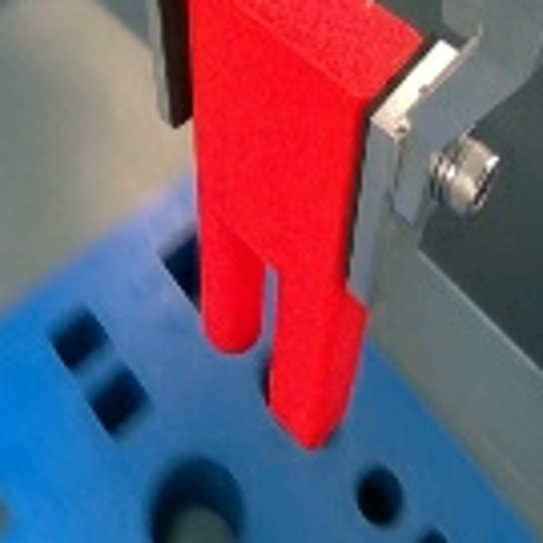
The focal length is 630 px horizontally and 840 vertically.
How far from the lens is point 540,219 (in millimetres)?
359

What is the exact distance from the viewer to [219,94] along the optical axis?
0.454 ft

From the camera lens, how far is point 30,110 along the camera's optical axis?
0.442 m

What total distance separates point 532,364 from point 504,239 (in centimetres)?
6.1

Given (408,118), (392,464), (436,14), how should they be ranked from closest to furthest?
(408,118) → (392,464) → (436,14)

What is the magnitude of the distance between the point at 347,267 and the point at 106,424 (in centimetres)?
21.0

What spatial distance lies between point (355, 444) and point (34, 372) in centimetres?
15.5

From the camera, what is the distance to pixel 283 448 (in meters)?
0.290

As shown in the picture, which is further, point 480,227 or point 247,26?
point 480,227

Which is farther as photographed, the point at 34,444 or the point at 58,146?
the point at 58,146

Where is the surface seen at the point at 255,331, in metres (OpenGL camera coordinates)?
(-0.005, -0.014, -0.196)

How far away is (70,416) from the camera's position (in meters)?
0.285

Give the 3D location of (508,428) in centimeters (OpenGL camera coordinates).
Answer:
(13.7, -6.8, -36.5)

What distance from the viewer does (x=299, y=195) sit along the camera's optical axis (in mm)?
133

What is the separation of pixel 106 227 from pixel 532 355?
27.3 centimetres

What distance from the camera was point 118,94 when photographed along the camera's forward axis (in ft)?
1.506

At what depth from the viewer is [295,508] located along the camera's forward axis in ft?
0.909

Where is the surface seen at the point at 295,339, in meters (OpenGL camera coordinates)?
(0.006, -0.013, -0.161)

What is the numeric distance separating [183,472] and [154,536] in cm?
2.5

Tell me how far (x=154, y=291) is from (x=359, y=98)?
226 mm

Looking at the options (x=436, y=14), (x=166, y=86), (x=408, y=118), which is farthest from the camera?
(x=436, y=14)

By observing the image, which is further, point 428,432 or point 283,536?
point 428,432

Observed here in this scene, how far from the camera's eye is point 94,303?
12.38 inches
